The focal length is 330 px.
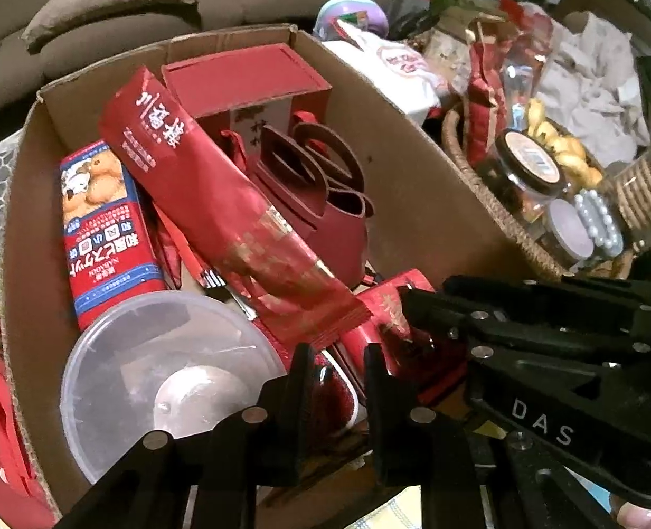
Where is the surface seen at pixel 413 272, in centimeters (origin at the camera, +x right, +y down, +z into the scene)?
(6.4, 0.5, 23.2)

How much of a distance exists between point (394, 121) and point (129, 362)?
0.22m

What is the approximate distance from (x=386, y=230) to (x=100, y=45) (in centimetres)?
91.3

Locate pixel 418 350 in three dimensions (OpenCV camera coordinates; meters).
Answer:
(0.060, 0.056, 0.199)

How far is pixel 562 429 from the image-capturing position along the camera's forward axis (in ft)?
0.18

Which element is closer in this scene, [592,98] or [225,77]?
[225,77]

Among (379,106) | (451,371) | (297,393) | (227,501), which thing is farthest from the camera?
(379,106)

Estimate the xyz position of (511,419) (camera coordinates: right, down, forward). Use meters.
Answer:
(0.047, 0.040, 0.066)

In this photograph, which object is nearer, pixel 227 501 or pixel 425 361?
pixel 227 501

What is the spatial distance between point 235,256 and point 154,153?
9.4cm

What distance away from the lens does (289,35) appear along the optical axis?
26.3cm

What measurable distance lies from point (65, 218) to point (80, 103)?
11.2 centimetres

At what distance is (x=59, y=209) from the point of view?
0.601ft

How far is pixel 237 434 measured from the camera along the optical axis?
0.210 feet

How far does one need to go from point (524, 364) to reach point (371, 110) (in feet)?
0.69

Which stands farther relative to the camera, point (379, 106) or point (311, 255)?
point (379, 106)

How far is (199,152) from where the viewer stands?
0.19 metres

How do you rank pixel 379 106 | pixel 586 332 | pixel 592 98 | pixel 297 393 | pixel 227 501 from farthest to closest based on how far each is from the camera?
1. pixel 592 98
2. pixel 379 106
3. pixel 586 332
4. pixel 297 393
5. pixel 227 501

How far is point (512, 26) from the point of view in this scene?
0.30 meters

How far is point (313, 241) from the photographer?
0.21m

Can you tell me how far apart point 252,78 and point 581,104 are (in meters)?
1.17

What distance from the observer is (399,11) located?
48.0 cm

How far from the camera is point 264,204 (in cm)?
19.0
